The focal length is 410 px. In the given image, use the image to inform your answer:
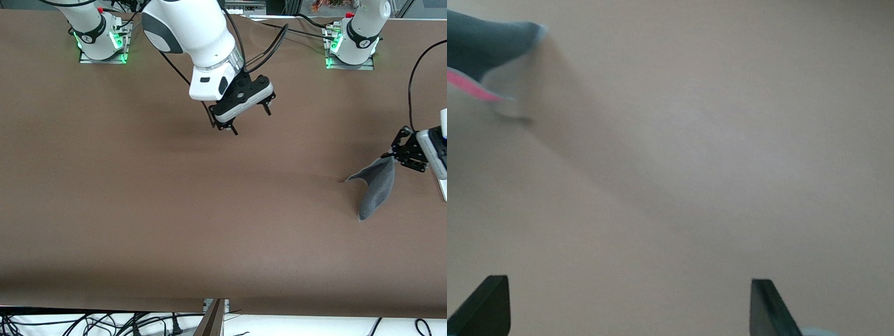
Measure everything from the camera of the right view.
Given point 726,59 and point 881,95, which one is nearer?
point 881,95

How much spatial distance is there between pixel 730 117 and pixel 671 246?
0.607 ft

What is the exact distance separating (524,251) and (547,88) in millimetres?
242

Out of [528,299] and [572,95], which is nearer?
[528,299]

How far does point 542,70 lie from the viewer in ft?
2.06

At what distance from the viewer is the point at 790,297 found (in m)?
0.49

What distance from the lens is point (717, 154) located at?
54.3 centimetres

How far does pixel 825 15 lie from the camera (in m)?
0.54

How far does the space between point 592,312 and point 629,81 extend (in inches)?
12.59

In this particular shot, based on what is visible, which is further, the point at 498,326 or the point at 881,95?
the point at 881,95

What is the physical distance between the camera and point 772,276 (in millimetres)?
502

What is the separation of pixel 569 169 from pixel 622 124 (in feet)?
0.33

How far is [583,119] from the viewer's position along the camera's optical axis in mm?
596

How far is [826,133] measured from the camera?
1.688 feet

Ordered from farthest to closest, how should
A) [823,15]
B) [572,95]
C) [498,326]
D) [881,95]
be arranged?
[572,95], [823,15], [881,95], [498,326]

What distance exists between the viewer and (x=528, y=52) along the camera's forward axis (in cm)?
64.0

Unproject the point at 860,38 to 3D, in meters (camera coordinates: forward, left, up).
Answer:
(0.523, -0.246, 0.167)

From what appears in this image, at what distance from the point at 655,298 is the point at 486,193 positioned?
298mm

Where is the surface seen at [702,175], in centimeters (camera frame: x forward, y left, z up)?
(54.3, -4.1, -0.9)

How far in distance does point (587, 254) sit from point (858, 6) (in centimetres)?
48.8

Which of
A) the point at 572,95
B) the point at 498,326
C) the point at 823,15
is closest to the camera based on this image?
the point at 498,326

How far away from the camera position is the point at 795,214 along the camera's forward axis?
50.8 cm

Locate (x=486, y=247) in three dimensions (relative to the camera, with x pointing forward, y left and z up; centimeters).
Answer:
(59.9, 26.7, -11.6)
